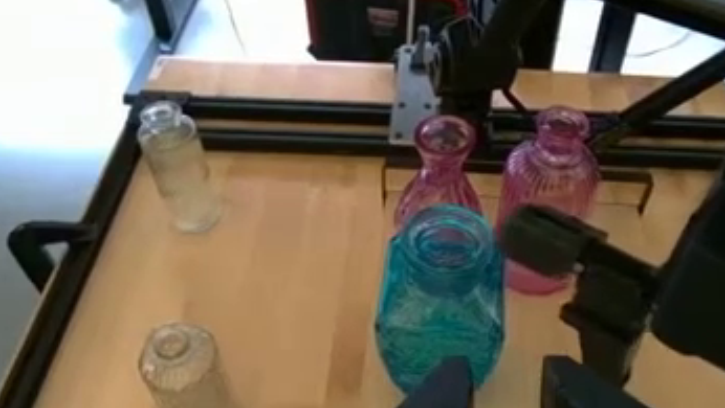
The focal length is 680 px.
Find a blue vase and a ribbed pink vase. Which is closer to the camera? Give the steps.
Blue vase: pixel (441, 298), depth ≈ 33.6 cm
Ribbed pink vase: pixel (552, 174), depth ≈ 41.5 cm
Compare the depths: 33.6 < 41.5
Closer to the camera: blue vase
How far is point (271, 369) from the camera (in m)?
0.591
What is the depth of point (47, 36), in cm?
233.4
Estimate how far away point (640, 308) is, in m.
0.247
